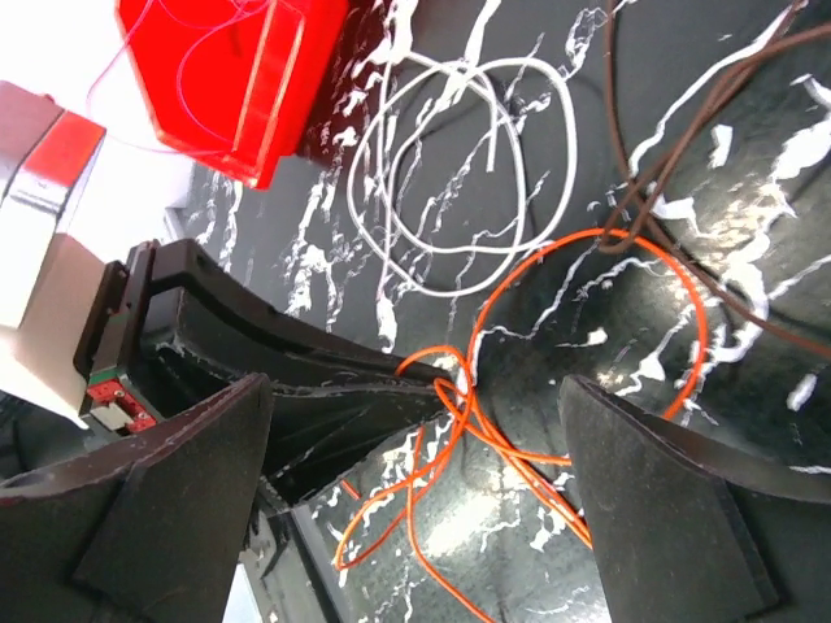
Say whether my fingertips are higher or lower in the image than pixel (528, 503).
The fingertips are higher in the image.

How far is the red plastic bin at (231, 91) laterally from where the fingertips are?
Roughly 0.127 m to the left.

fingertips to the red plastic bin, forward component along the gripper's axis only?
0.260 m in the pointing direction.

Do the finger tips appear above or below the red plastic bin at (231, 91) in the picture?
The finger tips appear below the red plastic bin at (231, 91) in the picture.

